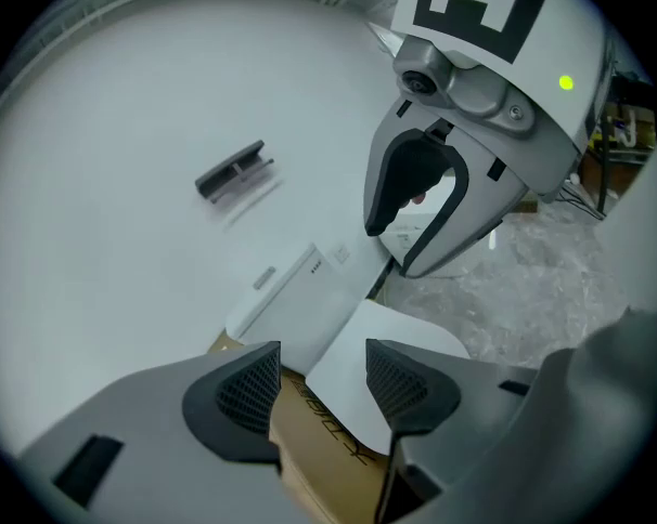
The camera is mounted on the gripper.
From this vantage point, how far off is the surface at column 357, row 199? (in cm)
94.6
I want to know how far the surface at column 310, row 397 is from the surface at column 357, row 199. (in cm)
98.6
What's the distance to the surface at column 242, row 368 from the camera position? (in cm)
5.1
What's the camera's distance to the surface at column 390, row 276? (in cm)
118.6
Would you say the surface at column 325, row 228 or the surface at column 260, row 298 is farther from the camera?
surface at column 325, row 228
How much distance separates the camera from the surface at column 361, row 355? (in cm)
46.2
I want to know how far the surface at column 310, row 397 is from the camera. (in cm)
43.6
